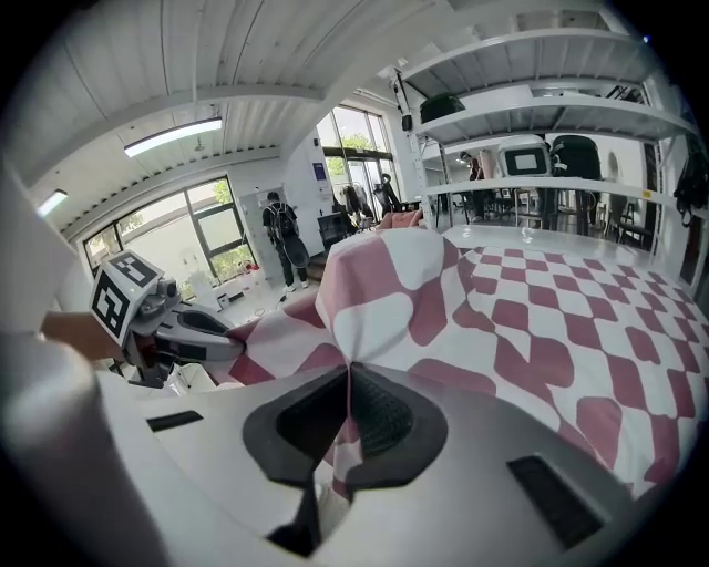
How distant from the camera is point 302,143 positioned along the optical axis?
3386mm

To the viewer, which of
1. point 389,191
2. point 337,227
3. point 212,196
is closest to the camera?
point 389,191

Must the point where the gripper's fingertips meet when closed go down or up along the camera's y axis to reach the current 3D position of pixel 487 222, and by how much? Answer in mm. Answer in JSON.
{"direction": "up", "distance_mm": 1253}

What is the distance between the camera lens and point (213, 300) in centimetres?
256.9

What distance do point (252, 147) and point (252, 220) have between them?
164.7 centimetres

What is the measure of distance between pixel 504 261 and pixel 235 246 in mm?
4186

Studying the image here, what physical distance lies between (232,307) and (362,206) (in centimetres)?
414.4

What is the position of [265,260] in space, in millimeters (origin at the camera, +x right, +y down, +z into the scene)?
(-1690, -385, 3066)

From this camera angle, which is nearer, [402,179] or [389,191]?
[389,191]

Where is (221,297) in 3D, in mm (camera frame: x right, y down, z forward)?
(-2506, 326, 2739)

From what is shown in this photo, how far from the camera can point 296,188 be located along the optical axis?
3.55m

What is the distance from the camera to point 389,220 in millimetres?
2057

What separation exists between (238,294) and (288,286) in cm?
120.5

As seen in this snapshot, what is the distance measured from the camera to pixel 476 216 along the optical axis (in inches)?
124.98

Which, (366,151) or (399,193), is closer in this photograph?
(366,151)

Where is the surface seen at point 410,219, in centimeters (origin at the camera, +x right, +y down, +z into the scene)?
(66.3, -68.4, 177.1)

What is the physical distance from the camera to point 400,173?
5551 mm

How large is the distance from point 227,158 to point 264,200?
1252mm

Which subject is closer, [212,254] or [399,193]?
[212,254]

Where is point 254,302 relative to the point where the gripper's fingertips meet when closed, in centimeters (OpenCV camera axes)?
(-168.9, 34.0, 256.7)

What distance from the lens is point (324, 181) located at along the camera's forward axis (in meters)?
3.95

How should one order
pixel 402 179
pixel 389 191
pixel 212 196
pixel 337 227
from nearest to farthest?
pixel 389 191, pixel 212 196, pixel 337 227, pixel 402 179

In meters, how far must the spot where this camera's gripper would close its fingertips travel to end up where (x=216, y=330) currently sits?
0.18

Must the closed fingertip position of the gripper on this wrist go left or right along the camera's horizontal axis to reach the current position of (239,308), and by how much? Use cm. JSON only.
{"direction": "left", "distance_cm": 195.2}

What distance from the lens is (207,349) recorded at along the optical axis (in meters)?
0.14

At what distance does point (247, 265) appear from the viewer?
329.0 centimetres

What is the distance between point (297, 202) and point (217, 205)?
5.839 feet
